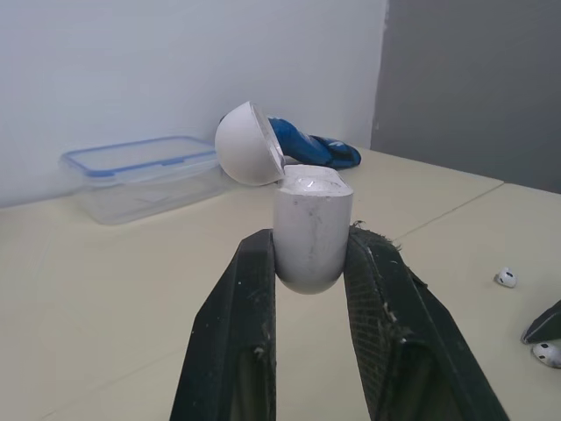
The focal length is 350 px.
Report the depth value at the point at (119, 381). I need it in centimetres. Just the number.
22.6
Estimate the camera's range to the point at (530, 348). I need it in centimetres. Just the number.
24.9
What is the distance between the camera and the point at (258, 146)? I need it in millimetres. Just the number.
86
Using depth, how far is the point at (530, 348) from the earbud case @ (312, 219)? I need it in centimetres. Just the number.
26.5
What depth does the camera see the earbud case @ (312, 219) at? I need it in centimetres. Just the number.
8.0
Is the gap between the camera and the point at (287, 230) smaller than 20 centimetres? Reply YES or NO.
YES
